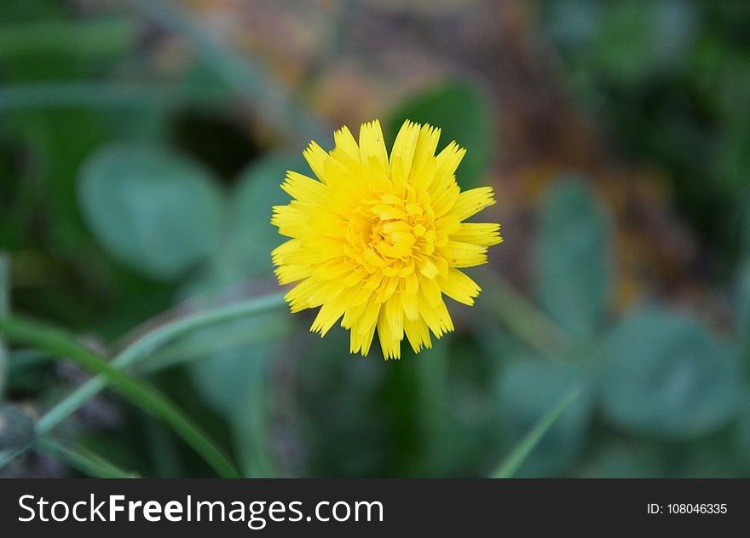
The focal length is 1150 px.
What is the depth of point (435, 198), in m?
0.137
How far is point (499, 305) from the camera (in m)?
0.214
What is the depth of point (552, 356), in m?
0.204
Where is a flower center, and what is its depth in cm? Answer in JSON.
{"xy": [392, 232], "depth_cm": 13.7}
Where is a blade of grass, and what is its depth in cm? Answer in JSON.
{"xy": [150, 348], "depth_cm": 14.4}
